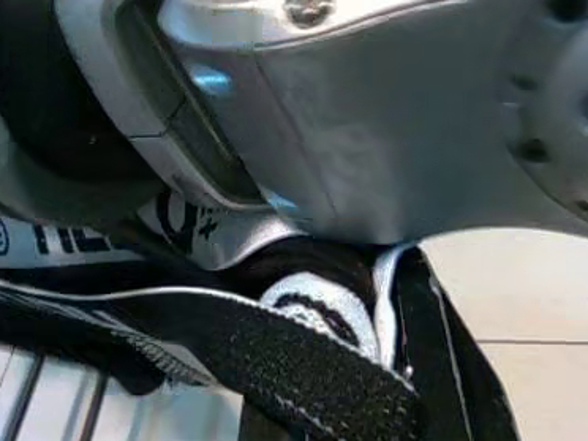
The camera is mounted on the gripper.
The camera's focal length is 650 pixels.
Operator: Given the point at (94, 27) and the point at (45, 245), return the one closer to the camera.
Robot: The point at (94, 27).
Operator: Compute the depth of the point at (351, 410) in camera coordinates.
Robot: Approximately 6.8 centimetres.
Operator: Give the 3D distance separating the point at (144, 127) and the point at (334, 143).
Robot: Approximately 2.8 centimetres.
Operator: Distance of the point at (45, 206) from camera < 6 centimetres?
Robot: No.
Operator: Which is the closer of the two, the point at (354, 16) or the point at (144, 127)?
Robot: The point at (354, 16).
